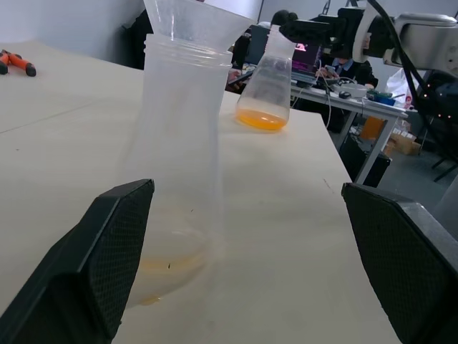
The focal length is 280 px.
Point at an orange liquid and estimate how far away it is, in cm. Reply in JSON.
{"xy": [256, 118], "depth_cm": 52.8}
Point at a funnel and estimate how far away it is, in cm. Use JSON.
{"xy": [199, 18], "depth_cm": 12.3}
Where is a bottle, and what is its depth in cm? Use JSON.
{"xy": [262, 105], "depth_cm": 51.5}
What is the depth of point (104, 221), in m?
0.066
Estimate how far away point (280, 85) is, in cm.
50.4
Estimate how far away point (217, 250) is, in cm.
23.0
